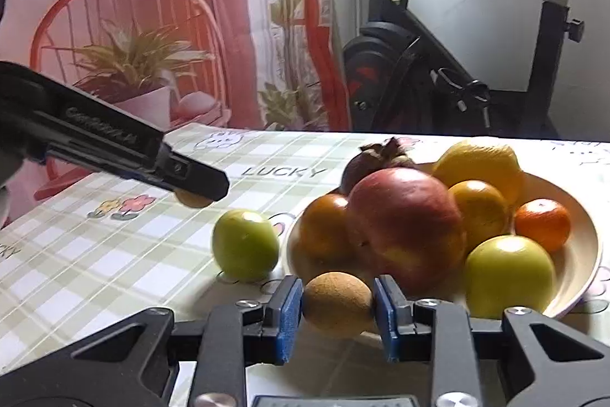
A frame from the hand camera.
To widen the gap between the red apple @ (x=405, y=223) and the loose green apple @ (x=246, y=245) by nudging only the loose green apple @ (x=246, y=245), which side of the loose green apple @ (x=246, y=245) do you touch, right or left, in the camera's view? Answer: Right
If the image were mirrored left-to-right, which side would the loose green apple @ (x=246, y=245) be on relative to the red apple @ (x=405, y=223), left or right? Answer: Right
